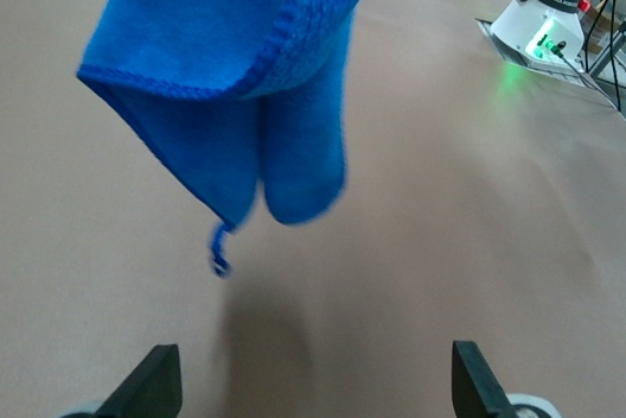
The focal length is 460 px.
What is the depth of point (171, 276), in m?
0.368
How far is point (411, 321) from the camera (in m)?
0.414
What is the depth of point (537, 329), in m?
0.456
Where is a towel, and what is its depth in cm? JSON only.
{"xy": [216, 51], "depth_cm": 18.2}
